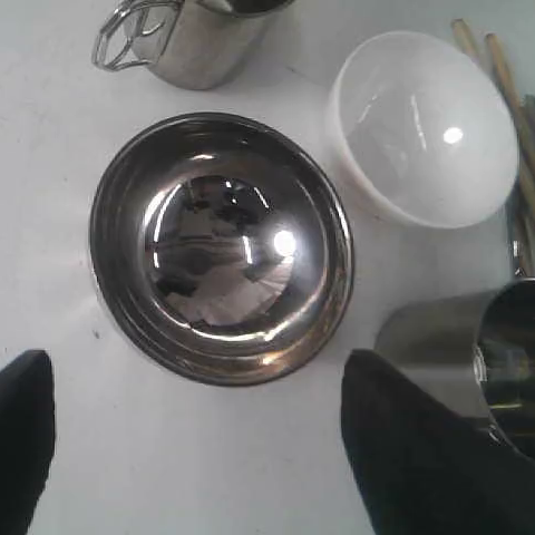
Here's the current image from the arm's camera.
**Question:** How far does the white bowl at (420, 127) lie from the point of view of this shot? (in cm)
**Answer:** 36.0

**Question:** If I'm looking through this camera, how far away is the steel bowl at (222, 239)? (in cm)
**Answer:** 27.5

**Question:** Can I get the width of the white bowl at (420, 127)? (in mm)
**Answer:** 99

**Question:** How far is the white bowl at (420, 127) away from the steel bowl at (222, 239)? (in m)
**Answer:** 0.174

